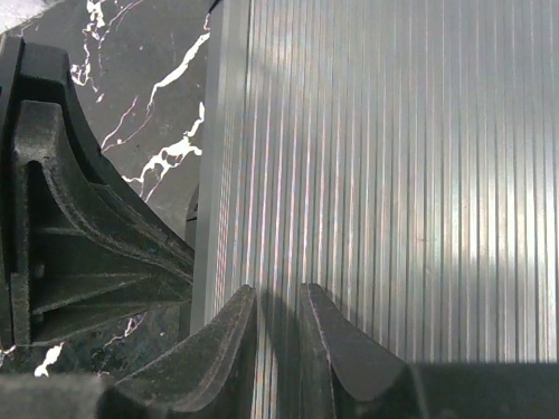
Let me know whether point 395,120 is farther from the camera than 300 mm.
no
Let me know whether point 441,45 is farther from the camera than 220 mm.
no
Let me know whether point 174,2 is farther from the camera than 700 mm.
no
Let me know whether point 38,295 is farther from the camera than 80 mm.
yes
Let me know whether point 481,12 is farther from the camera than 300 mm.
no
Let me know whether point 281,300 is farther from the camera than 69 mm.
yes
